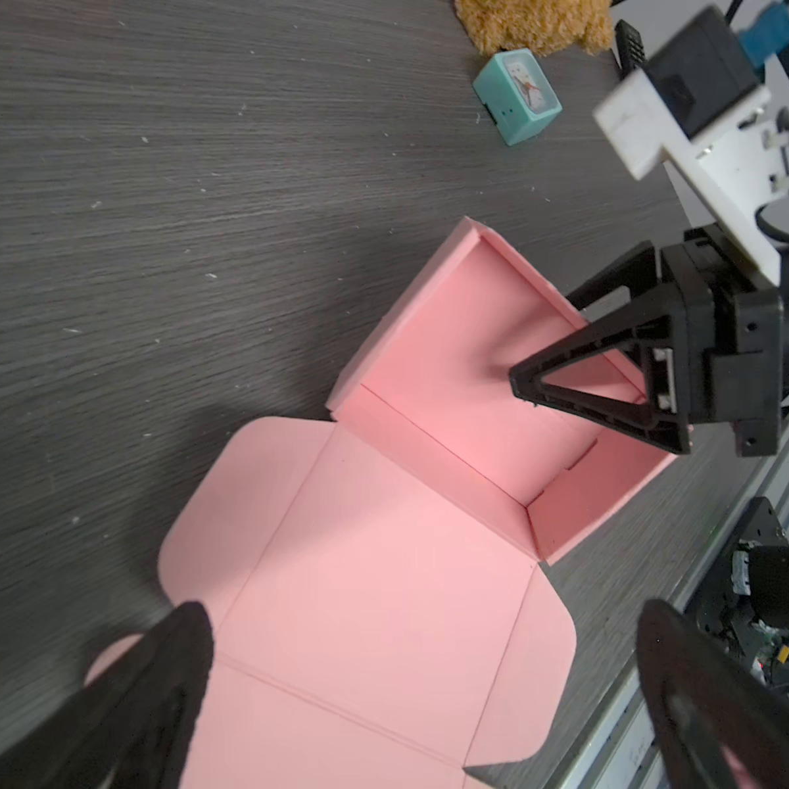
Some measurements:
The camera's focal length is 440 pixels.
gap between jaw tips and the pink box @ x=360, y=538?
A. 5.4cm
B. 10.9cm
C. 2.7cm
B
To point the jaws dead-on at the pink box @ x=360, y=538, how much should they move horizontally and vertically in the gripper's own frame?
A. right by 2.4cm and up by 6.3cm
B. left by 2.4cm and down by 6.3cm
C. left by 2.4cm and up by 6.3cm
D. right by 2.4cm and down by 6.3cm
B
